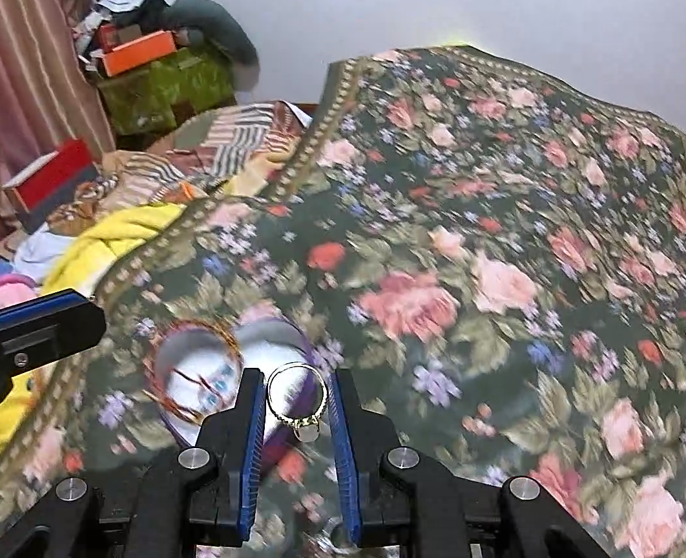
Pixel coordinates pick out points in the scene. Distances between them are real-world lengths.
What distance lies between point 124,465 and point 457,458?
0.647 feet

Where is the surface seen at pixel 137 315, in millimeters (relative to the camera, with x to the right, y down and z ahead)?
(-161, 29, 284)

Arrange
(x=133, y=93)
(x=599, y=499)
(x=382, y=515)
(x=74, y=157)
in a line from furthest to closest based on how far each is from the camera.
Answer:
(x=133, y=93), (x=74, y=157), (x=599, y=499), (x=382, y=515)

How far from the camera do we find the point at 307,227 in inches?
13.18

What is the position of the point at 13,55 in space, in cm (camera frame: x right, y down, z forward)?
(-134.1, -97.3, 104.7)

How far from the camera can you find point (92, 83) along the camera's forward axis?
1332mm

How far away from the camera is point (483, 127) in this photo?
1.946ft

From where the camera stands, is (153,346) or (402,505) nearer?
(402,505)

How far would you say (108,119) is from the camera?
1471mm

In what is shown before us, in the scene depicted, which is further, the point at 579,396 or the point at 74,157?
the point at 74,157

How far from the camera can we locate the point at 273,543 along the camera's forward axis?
17.5cm

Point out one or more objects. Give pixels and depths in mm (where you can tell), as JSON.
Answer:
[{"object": "gold ring", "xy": [301, 419]}, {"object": "open tin", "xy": [268, 342], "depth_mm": 243}]

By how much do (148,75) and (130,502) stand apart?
1.586 metres

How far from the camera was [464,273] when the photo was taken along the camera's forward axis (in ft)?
0.921

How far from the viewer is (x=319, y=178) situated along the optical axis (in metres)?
0.527

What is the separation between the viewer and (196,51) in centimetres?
136.9

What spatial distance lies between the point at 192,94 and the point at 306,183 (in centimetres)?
121.7

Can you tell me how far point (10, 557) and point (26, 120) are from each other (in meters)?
1.894
